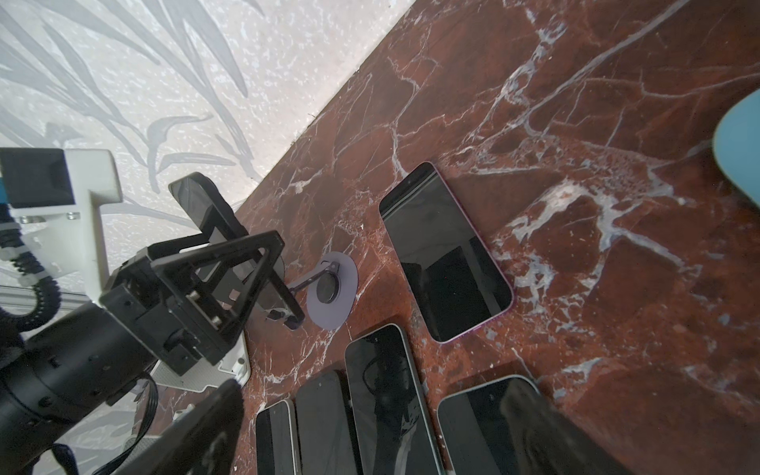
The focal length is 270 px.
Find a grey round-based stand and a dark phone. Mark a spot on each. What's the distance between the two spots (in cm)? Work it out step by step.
Grey round-based stand: at (331, 294), depth: about 30.6 cm
Dark phone: at (325, 434), depth: about 25.6 cm
Gap in the image plane: about 11.6 cm
Depth gap = 30.6 - 25.6 = 5.0 cm
Straight-line distance = sqrt(gap in the image plane^2 + depth gap^2) = sqrt(11.6^2 + 5.0^2) = 12.6 cm
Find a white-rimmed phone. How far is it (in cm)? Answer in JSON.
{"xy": [273, 429], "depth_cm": 30.5}
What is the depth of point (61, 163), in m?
0.150
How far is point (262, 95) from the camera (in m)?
0.447
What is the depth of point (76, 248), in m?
0.154
